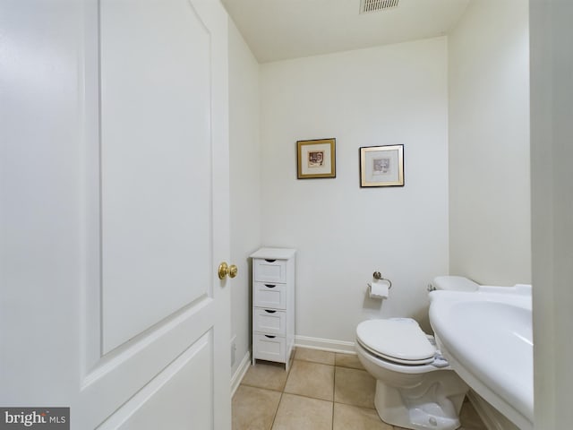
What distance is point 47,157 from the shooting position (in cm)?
36

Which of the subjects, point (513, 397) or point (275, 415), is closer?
point (513, 397)

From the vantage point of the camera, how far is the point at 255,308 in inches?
68.0

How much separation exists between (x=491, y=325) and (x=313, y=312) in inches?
51.4

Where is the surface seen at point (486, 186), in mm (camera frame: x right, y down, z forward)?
(1135, -160, 1303)

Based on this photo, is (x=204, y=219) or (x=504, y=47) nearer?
(x=204, y=219)

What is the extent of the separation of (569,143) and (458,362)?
646mm

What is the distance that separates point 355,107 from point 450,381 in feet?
6.19

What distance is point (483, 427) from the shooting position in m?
1.25

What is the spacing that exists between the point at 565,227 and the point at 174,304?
76cm

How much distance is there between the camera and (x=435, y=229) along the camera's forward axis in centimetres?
173

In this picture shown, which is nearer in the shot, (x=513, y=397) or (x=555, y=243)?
(x=555, y=243)

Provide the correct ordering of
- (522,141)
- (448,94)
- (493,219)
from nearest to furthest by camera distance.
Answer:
1. (522,141)
2. (493,219)
3. (448,94)

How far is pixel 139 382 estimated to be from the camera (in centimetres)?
52

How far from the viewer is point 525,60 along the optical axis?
3.31 feet

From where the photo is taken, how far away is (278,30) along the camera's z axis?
5.32 feet

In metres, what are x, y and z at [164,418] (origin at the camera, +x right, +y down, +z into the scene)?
(-0.31, 0.52, 0.58)

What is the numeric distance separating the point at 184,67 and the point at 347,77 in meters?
1.56

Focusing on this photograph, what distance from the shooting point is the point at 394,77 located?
5.79 feet

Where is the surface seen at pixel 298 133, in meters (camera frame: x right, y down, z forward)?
(0.10, -0.70, 1.95)

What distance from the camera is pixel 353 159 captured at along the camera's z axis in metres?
1.85

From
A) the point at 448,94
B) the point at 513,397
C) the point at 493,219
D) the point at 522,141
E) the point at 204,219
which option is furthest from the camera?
the point at 448,94

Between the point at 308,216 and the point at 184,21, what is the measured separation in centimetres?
148
